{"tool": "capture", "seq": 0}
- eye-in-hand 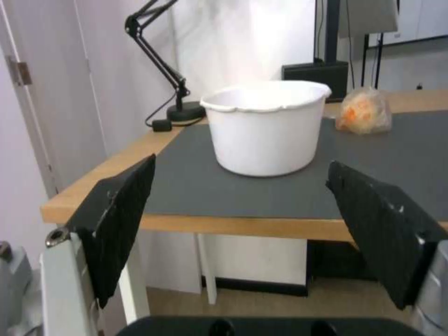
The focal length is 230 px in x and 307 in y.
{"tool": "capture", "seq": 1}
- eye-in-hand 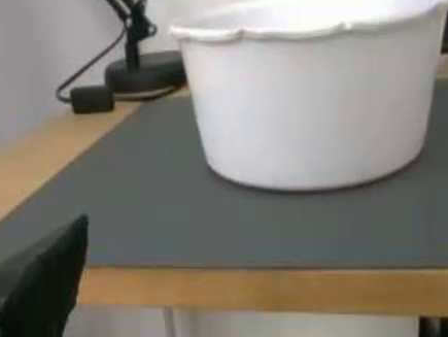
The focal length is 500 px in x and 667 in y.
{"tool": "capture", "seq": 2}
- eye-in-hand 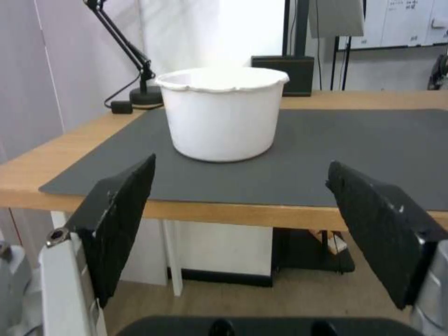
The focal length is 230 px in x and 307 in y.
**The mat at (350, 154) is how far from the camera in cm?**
38.8 cm

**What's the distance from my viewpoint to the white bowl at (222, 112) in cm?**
33.6 cm

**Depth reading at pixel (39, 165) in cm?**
38.9 cm

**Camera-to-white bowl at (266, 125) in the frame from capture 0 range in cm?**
34.8 cm

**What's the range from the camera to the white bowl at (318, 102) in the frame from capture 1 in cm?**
35.8 cm

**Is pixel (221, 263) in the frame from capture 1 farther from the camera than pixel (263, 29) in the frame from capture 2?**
no

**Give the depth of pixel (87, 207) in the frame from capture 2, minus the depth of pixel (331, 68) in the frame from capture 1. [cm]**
-26.1 cm

